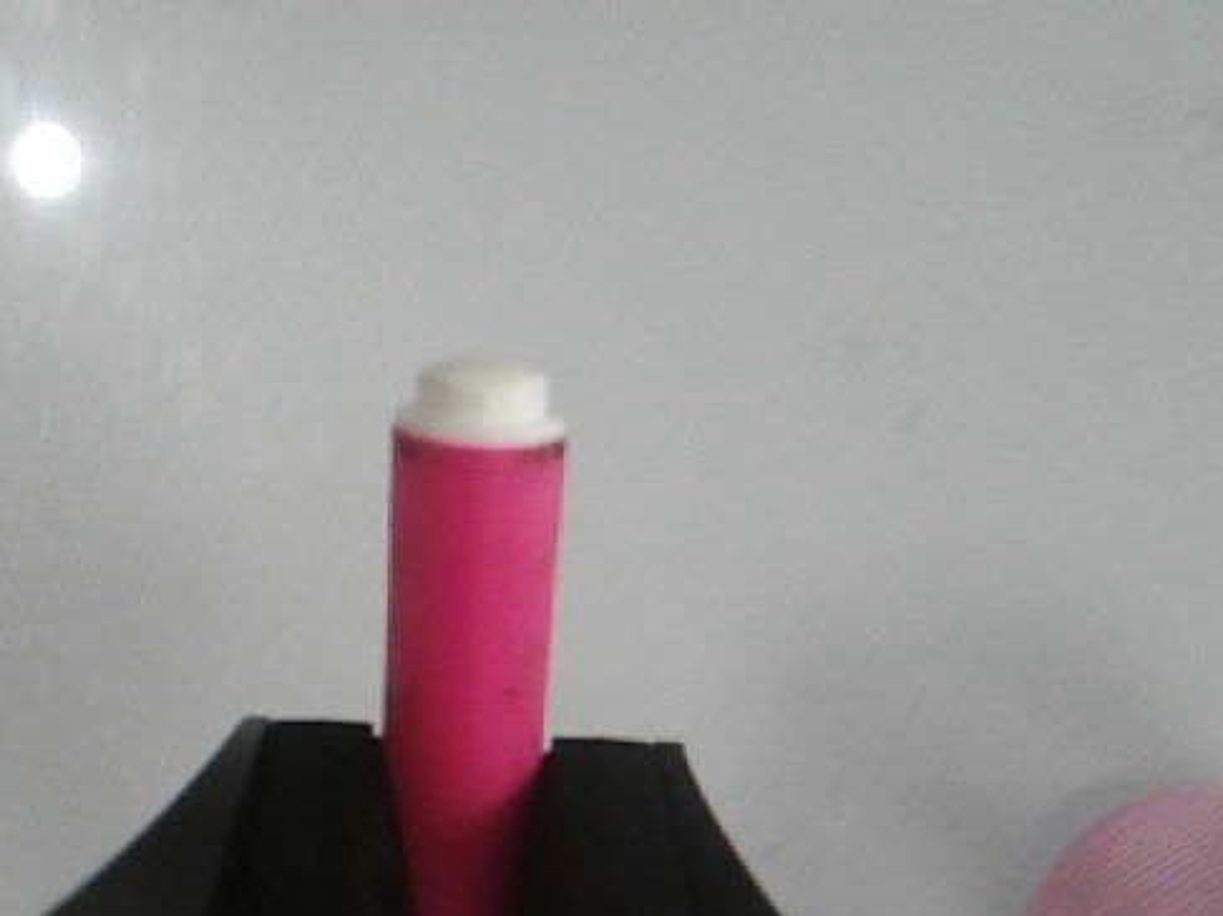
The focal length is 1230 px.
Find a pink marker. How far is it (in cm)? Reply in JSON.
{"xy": [476, 479], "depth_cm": 9.5}
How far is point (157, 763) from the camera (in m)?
0.22
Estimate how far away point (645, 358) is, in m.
0.24
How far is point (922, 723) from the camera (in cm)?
23.6
